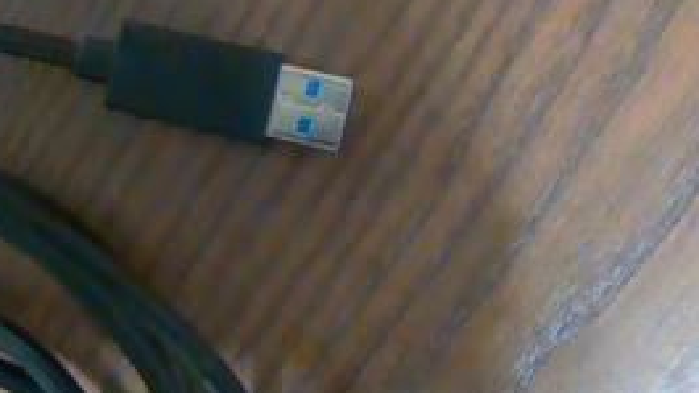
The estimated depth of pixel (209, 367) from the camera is 140 mm.
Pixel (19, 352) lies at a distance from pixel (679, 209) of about 112 mm.
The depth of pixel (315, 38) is 145 mm.
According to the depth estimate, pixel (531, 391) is 143 mm from the camera.
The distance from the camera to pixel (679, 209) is 142 mm.
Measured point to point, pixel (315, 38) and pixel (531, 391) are 69 mm apart.
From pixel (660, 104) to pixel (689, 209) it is 17 mm.
